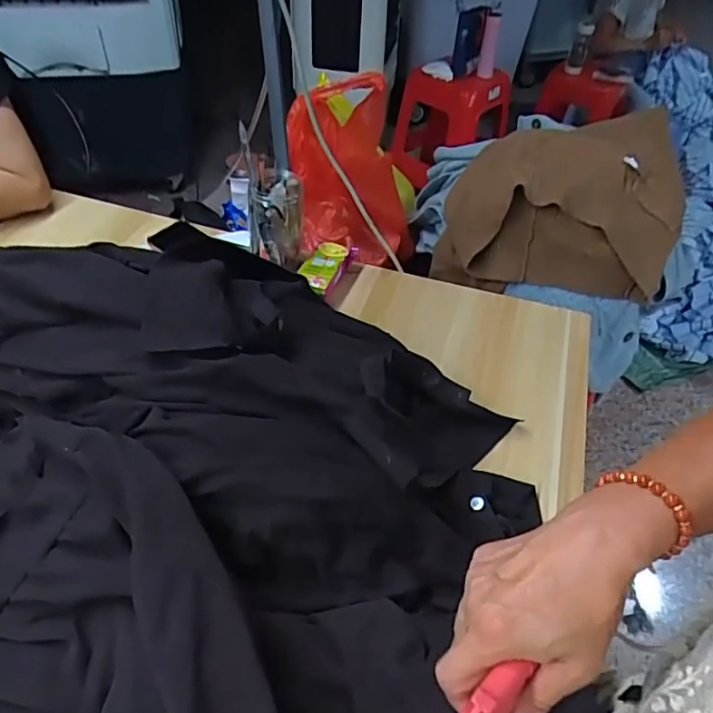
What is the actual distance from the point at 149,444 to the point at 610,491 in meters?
0.360

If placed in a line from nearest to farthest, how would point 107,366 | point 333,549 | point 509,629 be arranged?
point 509,629 < point 333,549 < point 107,366

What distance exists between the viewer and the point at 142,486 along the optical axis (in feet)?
1.457

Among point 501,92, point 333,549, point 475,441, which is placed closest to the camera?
point 333,549

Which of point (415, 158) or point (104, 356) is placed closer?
point (104, 356)

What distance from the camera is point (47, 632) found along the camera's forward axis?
16.89 inches

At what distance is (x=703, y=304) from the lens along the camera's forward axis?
182.4cm

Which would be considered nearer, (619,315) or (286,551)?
(286,551)

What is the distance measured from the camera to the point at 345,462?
507mm

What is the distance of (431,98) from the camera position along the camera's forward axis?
6.551 feet

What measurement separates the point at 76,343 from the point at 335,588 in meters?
0.351

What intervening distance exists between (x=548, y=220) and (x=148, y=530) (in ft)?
2.441

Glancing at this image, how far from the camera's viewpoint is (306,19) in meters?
1.631

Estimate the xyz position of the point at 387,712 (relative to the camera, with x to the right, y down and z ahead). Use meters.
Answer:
(0.024, 0.271, 0.429)

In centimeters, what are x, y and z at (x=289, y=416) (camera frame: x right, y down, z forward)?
(-6.1, 5.5, 51.5)

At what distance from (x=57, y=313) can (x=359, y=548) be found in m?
0.390

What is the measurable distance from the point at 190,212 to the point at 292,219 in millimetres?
370

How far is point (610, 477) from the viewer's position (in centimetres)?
35.8

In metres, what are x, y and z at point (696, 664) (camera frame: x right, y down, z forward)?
(0.188, 0.171, 0.312)

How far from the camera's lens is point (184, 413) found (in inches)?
20.29

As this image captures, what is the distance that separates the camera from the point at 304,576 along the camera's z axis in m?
0.482

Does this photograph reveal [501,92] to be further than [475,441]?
Yes

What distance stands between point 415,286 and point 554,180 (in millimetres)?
264
